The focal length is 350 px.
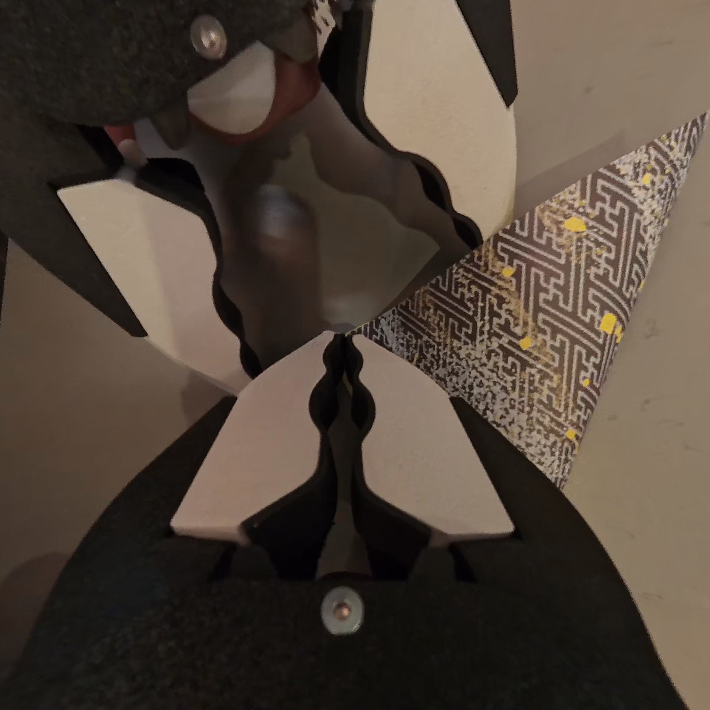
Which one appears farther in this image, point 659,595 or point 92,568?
point 659,595

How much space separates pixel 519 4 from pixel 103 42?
6.26 inches

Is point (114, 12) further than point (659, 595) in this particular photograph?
No

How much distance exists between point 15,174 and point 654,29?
0.689 ft

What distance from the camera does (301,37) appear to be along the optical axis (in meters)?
0.07

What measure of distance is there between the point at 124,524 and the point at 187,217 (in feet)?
0.22

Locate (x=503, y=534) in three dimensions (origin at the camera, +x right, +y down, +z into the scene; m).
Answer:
(0.027, 0.032, 0.063)

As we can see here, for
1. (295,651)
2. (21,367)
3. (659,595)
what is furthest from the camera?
(21,367)

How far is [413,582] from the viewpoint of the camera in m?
0.05

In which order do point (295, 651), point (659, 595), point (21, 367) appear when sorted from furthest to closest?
point (21, 367) → point (659, 595) → point (295, 651)

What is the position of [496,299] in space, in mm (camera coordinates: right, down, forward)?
(44, -17, 112)

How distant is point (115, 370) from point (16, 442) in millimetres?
60

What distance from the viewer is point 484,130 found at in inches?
3.71

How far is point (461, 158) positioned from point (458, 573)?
0.322ft

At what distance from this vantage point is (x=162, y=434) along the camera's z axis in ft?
0.50

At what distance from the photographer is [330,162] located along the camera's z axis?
0.15 metres

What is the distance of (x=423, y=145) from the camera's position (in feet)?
0.30

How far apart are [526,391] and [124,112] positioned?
0.388ft

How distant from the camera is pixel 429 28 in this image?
0.08 metres

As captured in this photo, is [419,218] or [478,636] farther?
[419,218]

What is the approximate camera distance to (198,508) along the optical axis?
0.211ft

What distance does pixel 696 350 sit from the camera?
13.5cm

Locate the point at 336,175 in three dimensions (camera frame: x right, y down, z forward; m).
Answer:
(-0.008, -0.074, 0.149)
